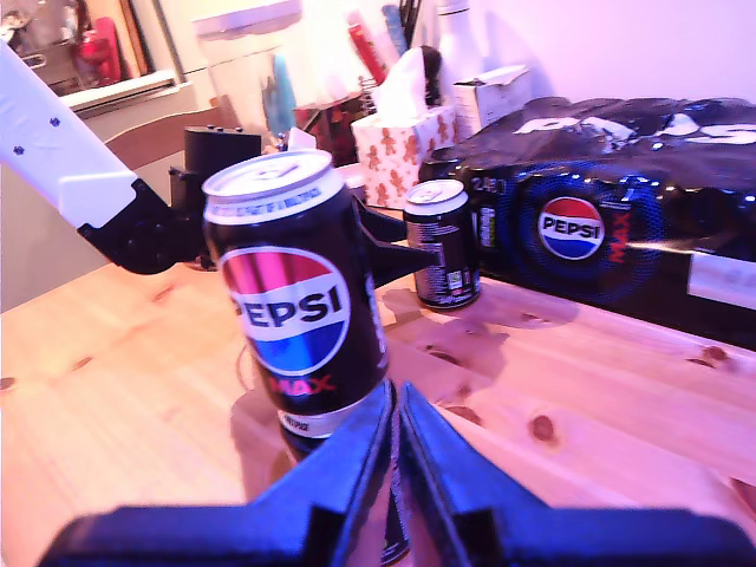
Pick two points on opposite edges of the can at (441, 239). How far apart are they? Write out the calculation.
Physical size ~ 12.2 cm
Edge pixels: (432, 180), (452, 307)
Size in pixels = sqrt((452 - 432)**2 + (307 - 180)**2) = 129 px
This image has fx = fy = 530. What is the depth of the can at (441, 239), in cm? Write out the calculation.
Distance from the camera = focal length * physical size / size in pixels = 530 * 12.2 / 129 = 50.1 cm
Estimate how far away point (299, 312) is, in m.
0.220
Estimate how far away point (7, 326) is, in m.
0.692
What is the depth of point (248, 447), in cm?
41.4
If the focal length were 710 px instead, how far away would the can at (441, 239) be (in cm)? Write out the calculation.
Distance from the camera = focal length * physical size / size in pixels = 710 * 12.2 / 129 = 67.1 cm
